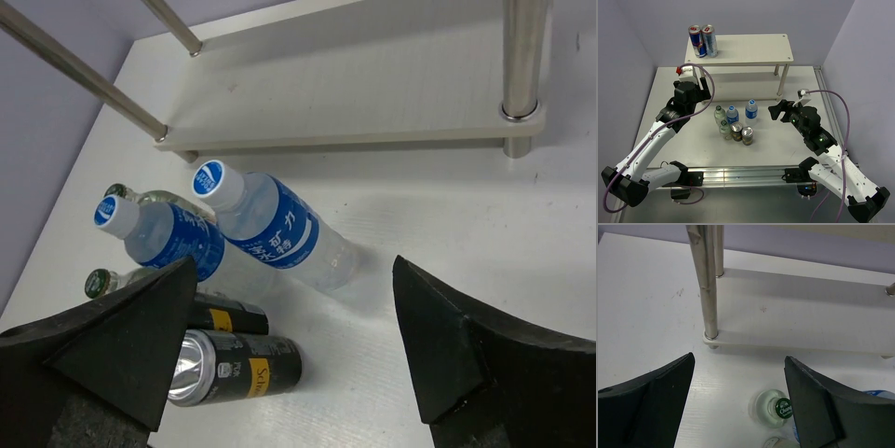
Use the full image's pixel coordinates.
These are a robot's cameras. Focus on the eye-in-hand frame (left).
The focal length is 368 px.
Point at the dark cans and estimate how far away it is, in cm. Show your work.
Position in the image: (233, 367)
Edge pixels: (233, 399), (238, 332)
Size in pixels = √((238 - 233)² + (399 - 332)²) = 67 px
Actual size ≈ 5.2 cm
Depth = focal length × actual size / size in pixels = 368 × 5.2 / 67 = 28.6 cm
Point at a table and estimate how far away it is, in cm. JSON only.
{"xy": [484, 233], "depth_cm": 34.8}
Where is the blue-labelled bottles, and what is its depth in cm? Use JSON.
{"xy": [270, 228], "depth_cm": 26.7}
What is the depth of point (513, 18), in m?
0.23
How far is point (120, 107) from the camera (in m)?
0.48
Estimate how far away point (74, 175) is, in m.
0.75
